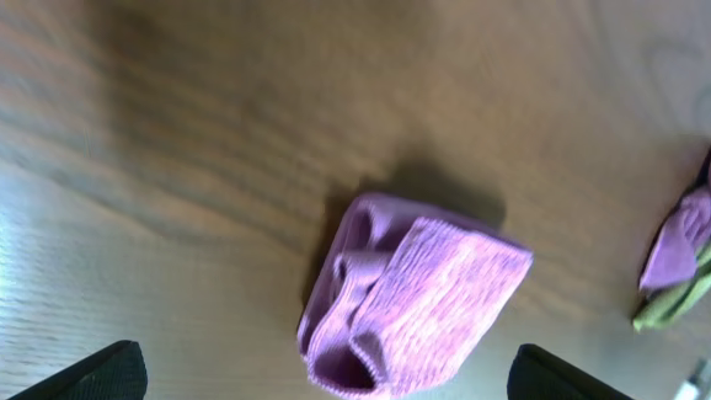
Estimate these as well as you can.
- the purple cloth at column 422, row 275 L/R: right
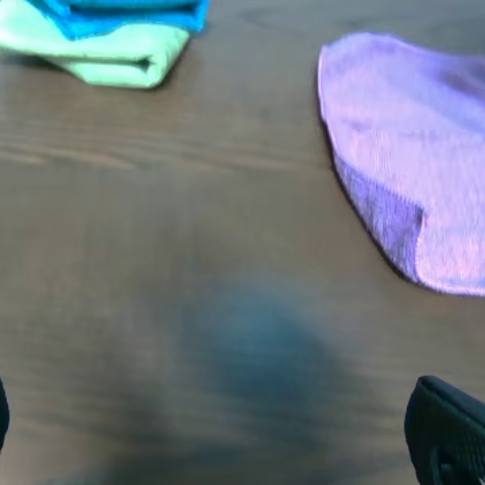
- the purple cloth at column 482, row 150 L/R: right
